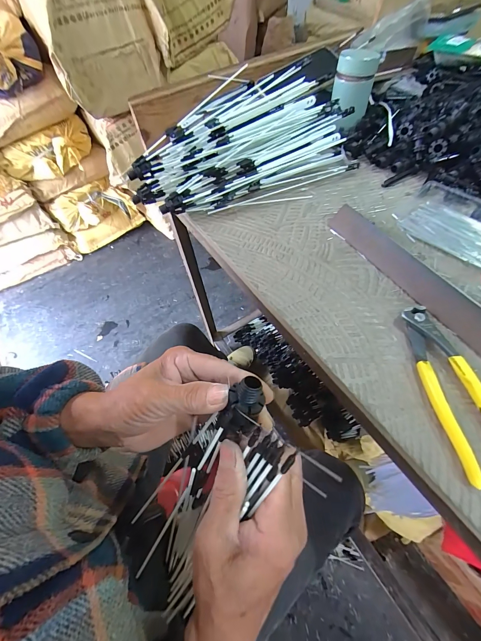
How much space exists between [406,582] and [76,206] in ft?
6.593

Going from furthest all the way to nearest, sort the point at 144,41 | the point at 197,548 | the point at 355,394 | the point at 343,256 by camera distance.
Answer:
the point at 144,41
the point at 343,256
the point at 355,394
the point at 197,548

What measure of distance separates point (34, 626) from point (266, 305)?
11.53 inches

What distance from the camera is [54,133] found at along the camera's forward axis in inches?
50.38

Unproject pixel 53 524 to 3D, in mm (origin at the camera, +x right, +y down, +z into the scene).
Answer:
(-127, 139, 192)

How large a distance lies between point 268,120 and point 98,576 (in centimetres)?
53.9

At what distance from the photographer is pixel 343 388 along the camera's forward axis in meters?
0.279

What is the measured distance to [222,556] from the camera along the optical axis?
0.159m

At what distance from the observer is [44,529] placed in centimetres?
18.3

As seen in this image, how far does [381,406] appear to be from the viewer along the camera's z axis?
26.2 cm

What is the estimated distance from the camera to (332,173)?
0.461 metres

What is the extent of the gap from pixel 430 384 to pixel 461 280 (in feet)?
0.526

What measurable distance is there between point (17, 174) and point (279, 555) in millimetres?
1766

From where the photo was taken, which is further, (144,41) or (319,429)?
(144,41)

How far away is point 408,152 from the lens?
0.450 metres

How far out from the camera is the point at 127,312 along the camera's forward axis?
138.7 cm

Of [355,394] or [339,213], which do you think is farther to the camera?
[339,213]

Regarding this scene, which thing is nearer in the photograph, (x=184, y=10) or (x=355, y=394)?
(x=355, y=394)

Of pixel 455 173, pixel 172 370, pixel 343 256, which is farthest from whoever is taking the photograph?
pixel 455 173

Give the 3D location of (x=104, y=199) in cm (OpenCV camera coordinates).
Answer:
(-74.2, -66.2, 154.7)

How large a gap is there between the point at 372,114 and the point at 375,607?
3.899ft

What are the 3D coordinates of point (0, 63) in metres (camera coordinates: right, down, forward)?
(-0.854, -0.914, 1.007)

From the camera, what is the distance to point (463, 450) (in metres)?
0.235
